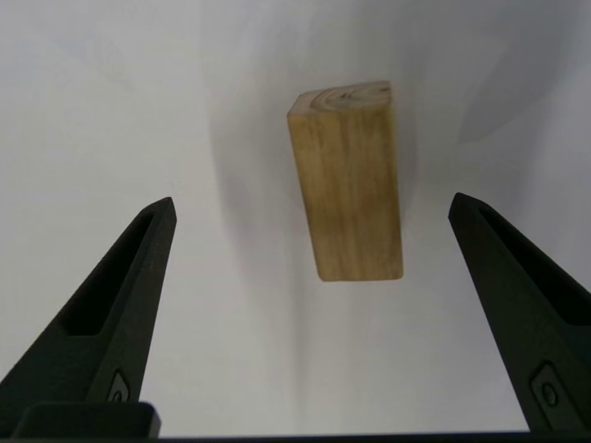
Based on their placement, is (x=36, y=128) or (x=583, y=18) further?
(x=36, y=128)

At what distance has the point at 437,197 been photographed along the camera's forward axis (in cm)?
14.6

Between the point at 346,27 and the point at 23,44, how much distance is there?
116 mm

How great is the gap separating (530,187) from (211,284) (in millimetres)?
138

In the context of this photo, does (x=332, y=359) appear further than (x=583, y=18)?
Yes

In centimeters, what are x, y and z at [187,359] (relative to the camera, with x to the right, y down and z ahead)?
(-6.1, 7.8, 22.1)

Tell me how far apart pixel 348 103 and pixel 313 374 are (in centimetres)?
15.1

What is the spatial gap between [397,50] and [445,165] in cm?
4.2

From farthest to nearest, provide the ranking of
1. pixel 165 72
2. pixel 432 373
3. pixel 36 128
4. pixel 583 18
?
1. pixel 432 373
2. pixel 36 128
3. pixel 165 72
4. pixel 583 18

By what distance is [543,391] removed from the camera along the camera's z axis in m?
0.080

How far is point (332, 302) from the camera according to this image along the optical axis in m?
0.181

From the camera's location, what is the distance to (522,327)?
0.286ft

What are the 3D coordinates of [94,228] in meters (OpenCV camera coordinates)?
(-0.094, 0.003, 0.182)

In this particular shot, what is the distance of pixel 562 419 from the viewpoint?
74 millimetres

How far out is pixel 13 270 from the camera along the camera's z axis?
0.207 metres

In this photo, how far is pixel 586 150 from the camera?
0.130m

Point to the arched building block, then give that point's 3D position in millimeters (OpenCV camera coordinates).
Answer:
[347,185], at (15, -10, 113)

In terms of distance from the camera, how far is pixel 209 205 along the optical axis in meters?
0.165
